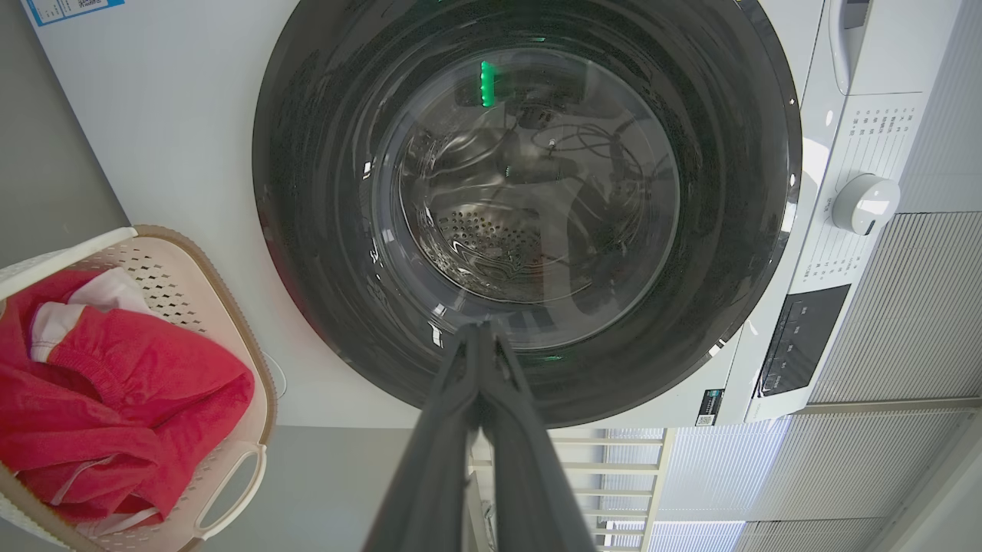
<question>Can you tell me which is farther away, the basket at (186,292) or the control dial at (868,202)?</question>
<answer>The basket.</answer>
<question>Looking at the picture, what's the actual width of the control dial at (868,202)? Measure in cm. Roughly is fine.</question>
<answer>Roughly 5 centimeters.</answer>
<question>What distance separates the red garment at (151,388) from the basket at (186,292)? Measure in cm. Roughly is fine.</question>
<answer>Roughly 10 centimeters.</answer>
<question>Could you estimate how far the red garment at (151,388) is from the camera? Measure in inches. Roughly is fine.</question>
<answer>Roughly 13 inches.</answer>
